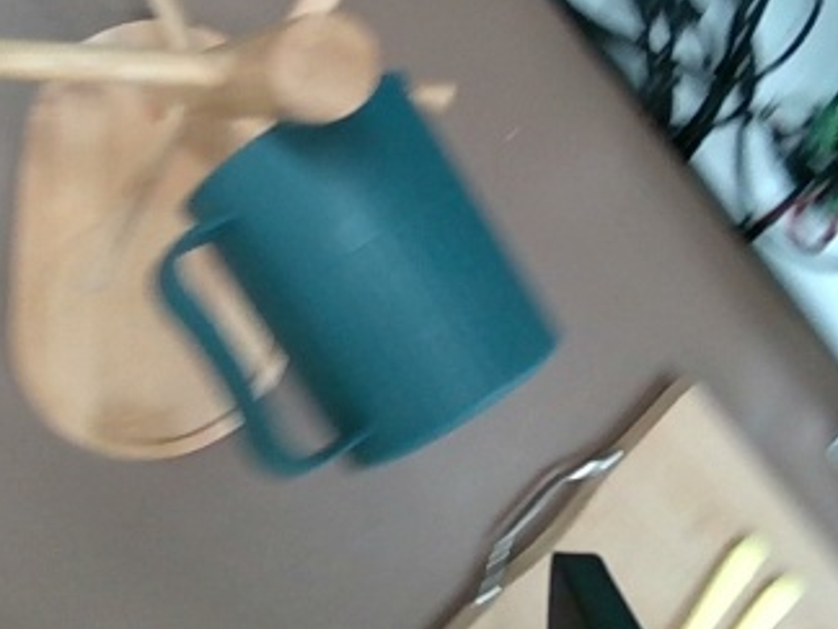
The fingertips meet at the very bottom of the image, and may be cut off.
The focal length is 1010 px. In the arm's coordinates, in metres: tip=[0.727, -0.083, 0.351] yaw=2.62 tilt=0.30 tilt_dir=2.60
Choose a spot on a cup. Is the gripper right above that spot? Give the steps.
Cup: at (345, 226)
Spot straight below the gripper: (88, 298)
Error right in the picture ≈ 0.043 m
Error up in the picture ≈ 0.055 m
Picture right, in the arm's axes = (cos(yaw), sin(yaw)) = (cos(2.62), sin(2.62)) = (-0.867, 0.498)
Picture up, in the arm's axes = (-sin(yaw), cos(yaw)) = (-0.498, -0.867)
Move = error right × picture right + error up × picture up = 0.043 × (-0.867, 0.498) + 0.055 × (-0.498, -0.867) = (-0.065, -0.026) m
Goal = tip + move = (0.727, -0.083) + (-0.065, -0.026) = (0.662, -0.109) m
Distance to move = √((-0.065)² + (-0.026)²) = 0.070 m
Lined up (within 0.02 m)? 0.070 ≥ 0.02, so no
